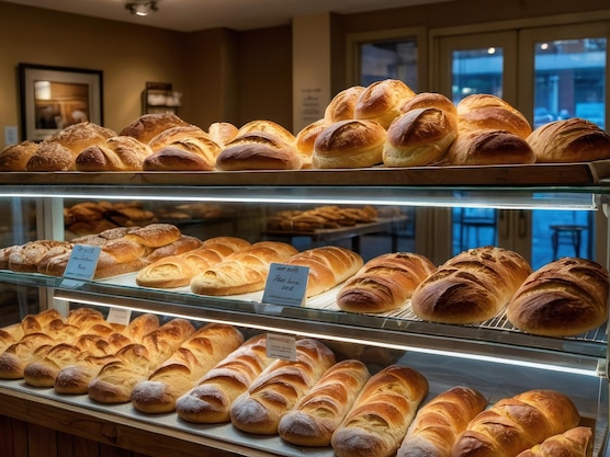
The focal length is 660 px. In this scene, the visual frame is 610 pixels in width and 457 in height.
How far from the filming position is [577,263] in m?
1.50

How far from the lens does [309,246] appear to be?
4.66m

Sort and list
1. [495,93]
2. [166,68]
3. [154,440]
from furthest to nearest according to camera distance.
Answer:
[166,68] → [495,93] → [154,440]

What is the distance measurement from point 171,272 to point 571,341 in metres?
1.13

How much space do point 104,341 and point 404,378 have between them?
106 centimetres

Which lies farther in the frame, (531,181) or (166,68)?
(166,68)

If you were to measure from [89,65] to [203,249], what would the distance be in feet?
15.3

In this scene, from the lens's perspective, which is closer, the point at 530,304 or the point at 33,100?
the point at 530,304

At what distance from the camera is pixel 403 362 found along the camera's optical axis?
83.9 inches

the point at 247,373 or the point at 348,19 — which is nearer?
the point at 247,373

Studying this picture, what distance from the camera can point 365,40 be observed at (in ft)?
20.1

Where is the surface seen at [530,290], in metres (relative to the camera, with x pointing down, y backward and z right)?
(0.14, -1.43, 0.49)

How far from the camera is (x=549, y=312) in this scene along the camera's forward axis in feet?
4.38

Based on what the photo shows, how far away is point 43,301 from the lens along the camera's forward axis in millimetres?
2734

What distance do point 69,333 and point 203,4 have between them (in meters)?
4.05

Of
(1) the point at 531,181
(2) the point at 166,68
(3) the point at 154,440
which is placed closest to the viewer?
(1) the point at 531,181

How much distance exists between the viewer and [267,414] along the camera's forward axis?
167cm

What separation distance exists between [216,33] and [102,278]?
5.23m

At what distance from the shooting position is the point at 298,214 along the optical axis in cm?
511

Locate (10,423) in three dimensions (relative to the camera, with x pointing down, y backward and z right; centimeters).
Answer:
(61, -206, -92)

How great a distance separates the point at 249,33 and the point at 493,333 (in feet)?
19.9

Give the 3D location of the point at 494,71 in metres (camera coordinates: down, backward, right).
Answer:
(-1.31, -5.52, 1.58)

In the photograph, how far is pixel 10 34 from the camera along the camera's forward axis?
5.60m
